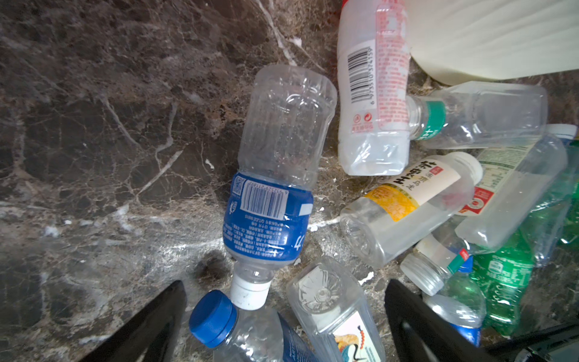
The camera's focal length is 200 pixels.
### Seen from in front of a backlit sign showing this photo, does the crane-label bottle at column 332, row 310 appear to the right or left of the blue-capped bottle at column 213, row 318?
right

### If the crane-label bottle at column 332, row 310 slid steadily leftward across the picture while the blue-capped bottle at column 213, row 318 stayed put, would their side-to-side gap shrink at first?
yes

